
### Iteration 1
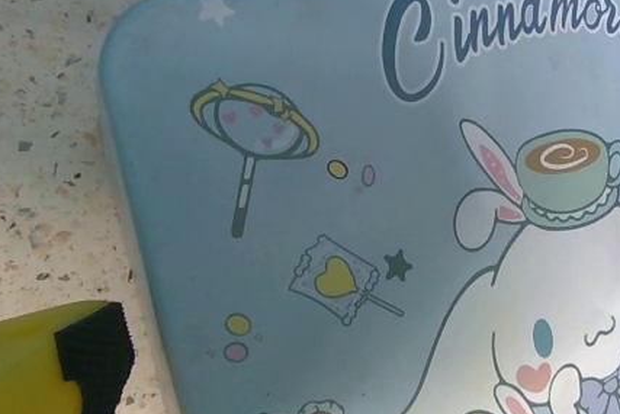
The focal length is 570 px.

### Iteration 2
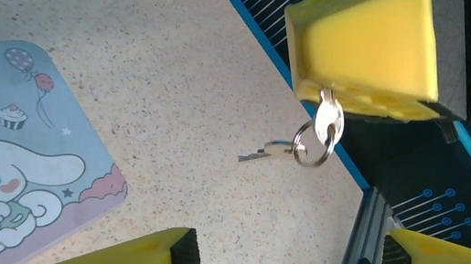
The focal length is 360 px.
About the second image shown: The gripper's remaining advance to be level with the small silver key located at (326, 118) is three centimetres.
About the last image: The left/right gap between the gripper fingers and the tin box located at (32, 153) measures fifteen centimetres left.
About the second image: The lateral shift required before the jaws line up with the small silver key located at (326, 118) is one centimetre right.
